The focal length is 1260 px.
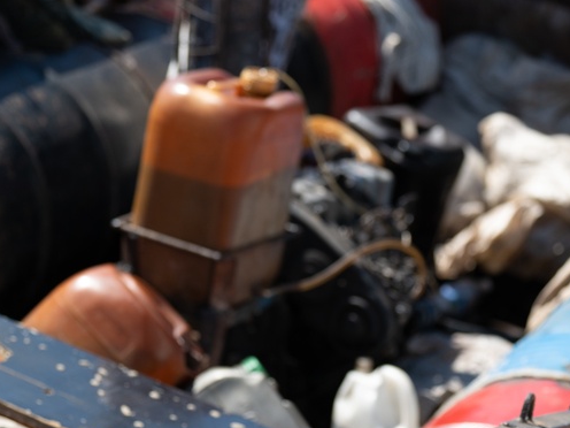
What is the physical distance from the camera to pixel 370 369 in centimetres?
539

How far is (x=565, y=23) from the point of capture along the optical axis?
837 centimetres

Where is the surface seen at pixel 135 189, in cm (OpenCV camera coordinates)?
(-71, -12, 609)

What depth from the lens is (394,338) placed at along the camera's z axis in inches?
215

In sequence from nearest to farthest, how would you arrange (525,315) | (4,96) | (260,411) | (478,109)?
(260,411)
(4,96)
(525,315)
(478,109)

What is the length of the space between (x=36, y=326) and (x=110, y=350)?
31cm

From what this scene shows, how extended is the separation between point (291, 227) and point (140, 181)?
2.27ft

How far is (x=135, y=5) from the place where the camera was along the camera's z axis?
23.8ft

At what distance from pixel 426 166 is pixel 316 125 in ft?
1.99

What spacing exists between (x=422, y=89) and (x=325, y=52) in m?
1.02

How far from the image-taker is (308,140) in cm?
621

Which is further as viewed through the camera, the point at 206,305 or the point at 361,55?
the point at 361,55

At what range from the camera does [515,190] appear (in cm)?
692

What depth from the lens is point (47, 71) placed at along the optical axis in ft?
19.5

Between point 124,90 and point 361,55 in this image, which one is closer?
point 124,90

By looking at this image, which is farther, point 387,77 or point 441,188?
point 387,77

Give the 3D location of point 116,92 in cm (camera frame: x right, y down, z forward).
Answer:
(-80, -57, 608)

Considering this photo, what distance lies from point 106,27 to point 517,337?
265 cm

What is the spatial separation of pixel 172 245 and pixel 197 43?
1428mm

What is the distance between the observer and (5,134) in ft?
17.9

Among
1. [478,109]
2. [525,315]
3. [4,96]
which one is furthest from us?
[478,109]

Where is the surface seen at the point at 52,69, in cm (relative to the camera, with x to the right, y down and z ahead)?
(-107, -66, 596)

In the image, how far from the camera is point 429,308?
5.83 meters
